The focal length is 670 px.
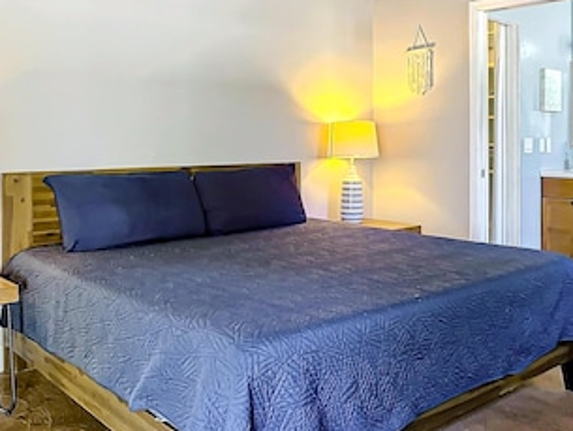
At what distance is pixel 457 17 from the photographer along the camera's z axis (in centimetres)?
425

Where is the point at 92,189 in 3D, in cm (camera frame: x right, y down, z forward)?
(-95, -14, 338)

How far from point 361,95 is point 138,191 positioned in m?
2.06

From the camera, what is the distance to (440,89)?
14.6ft

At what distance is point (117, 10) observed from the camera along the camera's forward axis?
362 centimetres

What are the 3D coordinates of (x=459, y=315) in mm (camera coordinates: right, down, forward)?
(608, 342, 2370)

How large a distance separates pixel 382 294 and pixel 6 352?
206 cm

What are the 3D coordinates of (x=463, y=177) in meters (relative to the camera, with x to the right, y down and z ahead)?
(1.18, -0.25, 4.40)

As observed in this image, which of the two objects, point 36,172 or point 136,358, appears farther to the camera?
point 36,172

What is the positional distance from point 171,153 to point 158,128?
0.55ft

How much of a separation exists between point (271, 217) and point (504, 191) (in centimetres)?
194

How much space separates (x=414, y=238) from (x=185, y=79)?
64.9 inches

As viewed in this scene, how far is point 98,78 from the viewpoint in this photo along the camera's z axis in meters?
3.61

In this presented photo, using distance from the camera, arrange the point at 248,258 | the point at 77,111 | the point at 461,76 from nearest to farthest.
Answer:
1. the point at 248,258
2. the point at 77,111
3. the point at 461,76

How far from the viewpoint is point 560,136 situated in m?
5.35

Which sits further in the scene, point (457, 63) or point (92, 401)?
point (457, 63)

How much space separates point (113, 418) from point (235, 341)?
0.81m

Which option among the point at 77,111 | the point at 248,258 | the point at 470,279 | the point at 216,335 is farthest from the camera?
the point at 77,111

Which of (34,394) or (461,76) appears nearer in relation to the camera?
(34,394)

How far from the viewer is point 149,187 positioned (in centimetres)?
356

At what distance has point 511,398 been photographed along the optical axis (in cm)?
296

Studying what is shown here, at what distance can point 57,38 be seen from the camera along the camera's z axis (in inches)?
135

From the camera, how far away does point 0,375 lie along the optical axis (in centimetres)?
341
